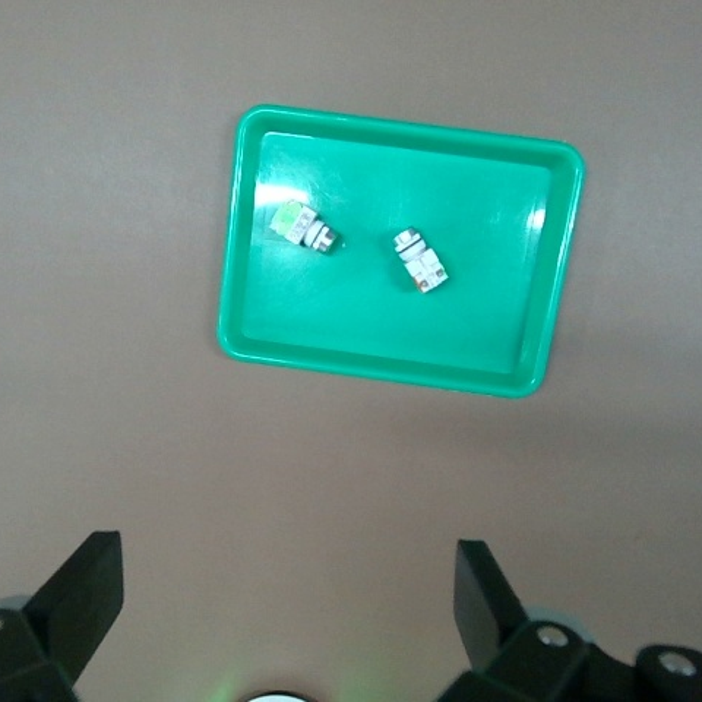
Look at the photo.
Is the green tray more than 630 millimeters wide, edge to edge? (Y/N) N.
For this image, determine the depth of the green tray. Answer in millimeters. About 586 millimeters.
